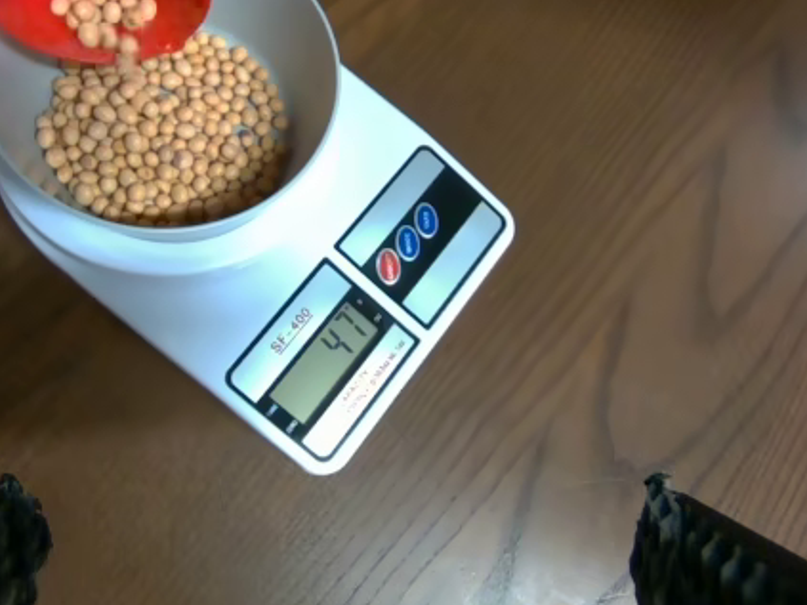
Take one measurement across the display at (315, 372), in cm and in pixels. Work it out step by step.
Real size ≈ 5.1 cm
Edge pixels: (287, 409), (361, 315)
Size in the image = √((361 - 287)² + (409 - 315)²) = 120 px
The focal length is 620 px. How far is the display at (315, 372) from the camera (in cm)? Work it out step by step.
Depth = focal length · real size / size in the image = 620 · 5.1 / 120 = 26.4 cm
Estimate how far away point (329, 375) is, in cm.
26.0
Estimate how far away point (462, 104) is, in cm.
32.4
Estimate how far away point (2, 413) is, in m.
0.252
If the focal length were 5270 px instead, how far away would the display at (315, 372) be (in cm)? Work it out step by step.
Depth = focal length · real size / size in the image = 5270 · 5.1 / 120 = 224.0 cm
